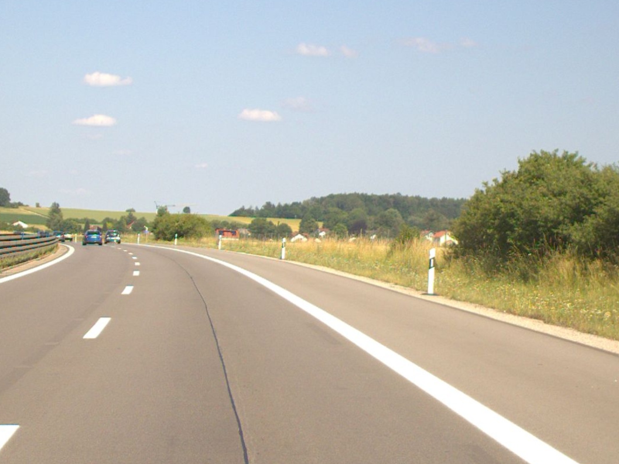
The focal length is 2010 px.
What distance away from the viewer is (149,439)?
14018mm

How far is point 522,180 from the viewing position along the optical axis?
59.5 m

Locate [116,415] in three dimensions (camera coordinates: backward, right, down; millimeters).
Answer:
(-15798, -1527, 1442)

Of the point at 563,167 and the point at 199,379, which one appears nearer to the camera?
the point at 199,379

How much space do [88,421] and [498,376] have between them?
6.33m

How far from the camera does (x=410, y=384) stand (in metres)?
19.4

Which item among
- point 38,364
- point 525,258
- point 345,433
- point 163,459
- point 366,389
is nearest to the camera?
point 163,459

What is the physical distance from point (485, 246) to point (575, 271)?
1899 cm

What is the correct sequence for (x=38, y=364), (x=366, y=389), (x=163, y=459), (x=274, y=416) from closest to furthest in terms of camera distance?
(x=163, y=459), (x=274, y=416), (x=366, y=389), (x=38, y=364)

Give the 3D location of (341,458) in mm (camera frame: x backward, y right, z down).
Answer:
(-13097, 208, 1466)

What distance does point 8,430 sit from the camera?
565 inches

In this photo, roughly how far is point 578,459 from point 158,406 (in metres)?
4.53

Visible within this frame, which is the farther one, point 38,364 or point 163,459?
point 38,364

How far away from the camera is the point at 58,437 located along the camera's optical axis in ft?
46.2

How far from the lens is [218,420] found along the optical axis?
50.6 ft

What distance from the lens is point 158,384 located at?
18954mm

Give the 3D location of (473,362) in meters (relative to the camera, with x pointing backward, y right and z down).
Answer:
(-22.45, 1.82, 1.45)

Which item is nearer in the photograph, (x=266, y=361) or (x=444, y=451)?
(x=444, y=451)

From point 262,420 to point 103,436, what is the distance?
174cm

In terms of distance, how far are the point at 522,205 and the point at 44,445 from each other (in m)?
40.5

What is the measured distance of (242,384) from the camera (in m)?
19.1

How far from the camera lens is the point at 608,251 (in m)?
46.1

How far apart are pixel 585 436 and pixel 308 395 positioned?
3.68m
